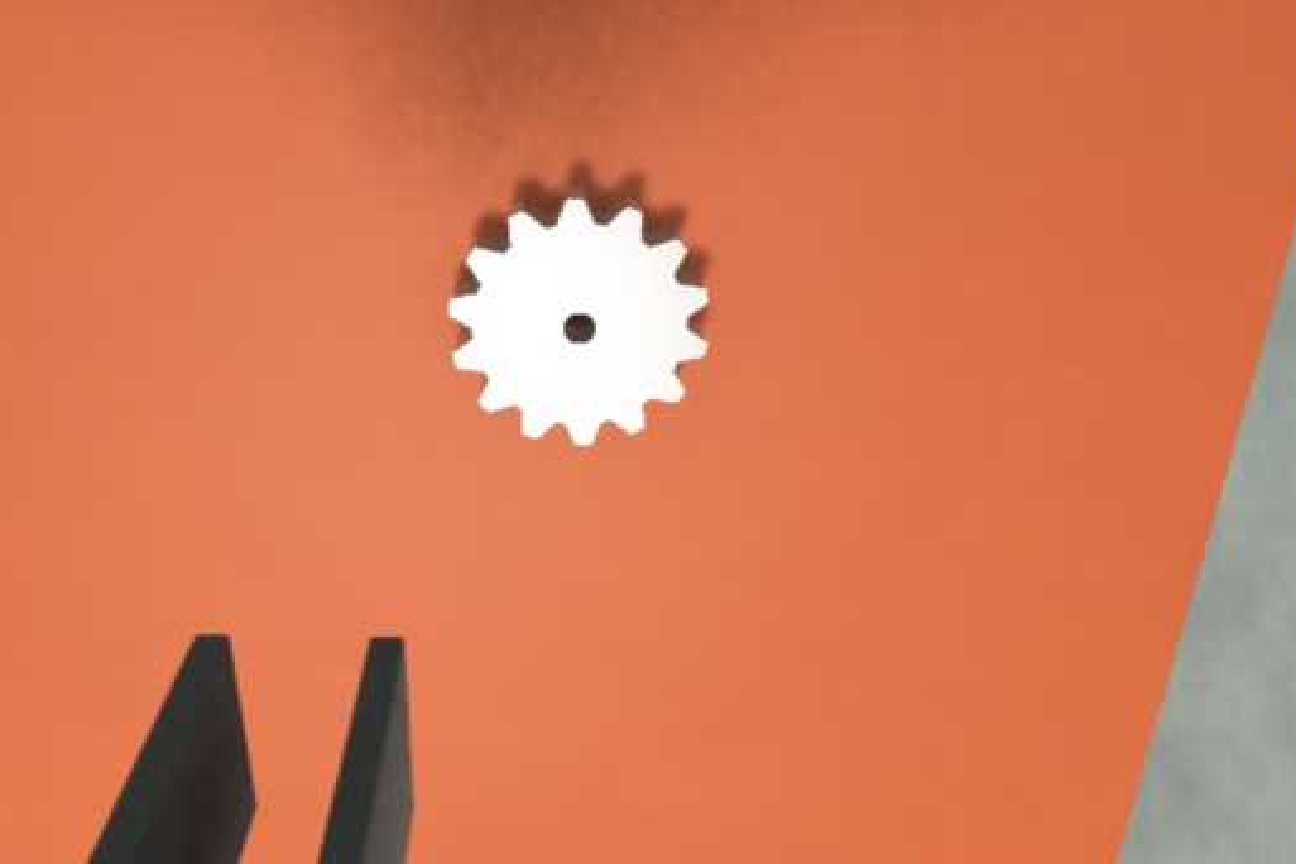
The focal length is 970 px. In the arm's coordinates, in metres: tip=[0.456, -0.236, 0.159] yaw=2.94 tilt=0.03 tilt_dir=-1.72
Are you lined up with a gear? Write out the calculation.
Gear: at (567, 281)
Where the gripper would land: (421, 353)
Error right in the picture ≈ 0.025 m
Error up in the picture ≈ 0.017 m
Picture right, in the arm's axes = (cos(yaw), sin(yaw)) = (cos(2.94), sin(2.94)) = (-0.980, 0.200)
Picture up, in the arm's axes = (-sin(yaw), cos(yaw)) = (-0.200, -0.980)
Move = error right × picture right + error up × picture up = 0.025 × (-0.980, 0.200) + 0.017 × (-0.200, -0.980) = (-0.028, -0.012) m
New position = tip + move = (0.456, -0.236) + (-0.028, -0.012) = (0.428, -0.248) m
Distance to move = √((-0.028)² + (-0.012)²) = 0.030 m
Lined up (within 0.02 m)? 0.030 ≥ 0.02, so no
